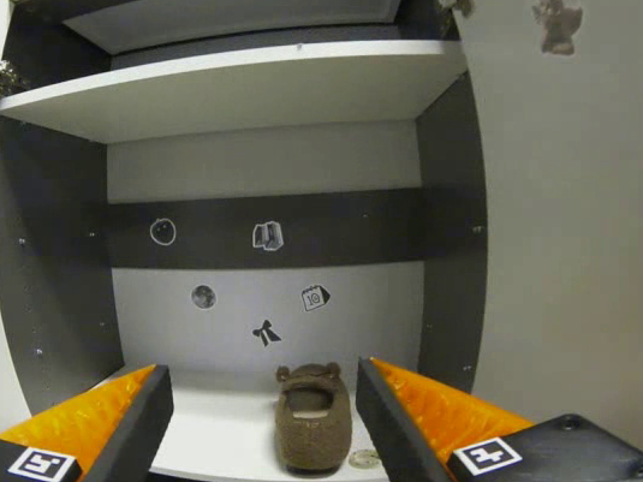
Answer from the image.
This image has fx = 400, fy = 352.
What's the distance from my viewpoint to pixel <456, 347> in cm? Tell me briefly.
39.9 centimeters.
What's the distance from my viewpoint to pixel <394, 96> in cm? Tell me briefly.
40.1 centimeters.
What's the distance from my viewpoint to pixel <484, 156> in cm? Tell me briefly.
27.4 centimeters.
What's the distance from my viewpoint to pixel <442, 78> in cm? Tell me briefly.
33.6 centimeters.
